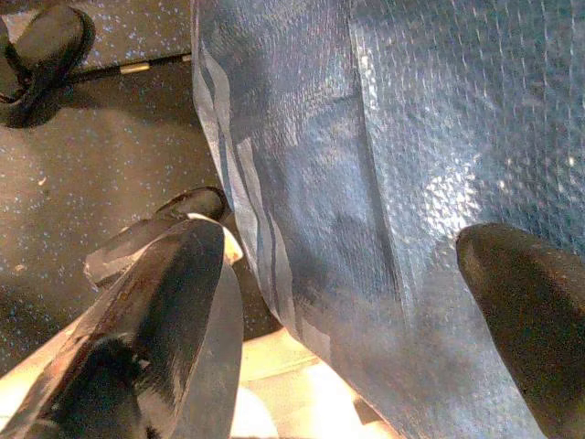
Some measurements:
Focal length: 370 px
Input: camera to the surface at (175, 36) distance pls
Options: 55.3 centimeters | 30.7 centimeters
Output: 55.3 centimeters
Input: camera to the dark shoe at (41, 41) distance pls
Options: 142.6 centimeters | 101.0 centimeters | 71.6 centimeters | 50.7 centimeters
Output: 50.7 centimeters
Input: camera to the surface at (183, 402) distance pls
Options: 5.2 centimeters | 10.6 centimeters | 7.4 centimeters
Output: 7.4 centimeters
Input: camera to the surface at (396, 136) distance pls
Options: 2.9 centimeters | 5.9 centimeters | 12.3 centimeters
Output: 12.3 centimeters
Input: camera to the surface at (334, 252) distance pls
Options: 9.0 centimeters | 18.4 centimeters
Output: 18.4 centimeters
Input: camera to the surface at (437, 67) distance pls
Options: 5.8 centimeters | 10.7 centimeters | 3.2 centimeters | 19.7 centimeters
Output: 10.7 centimeters
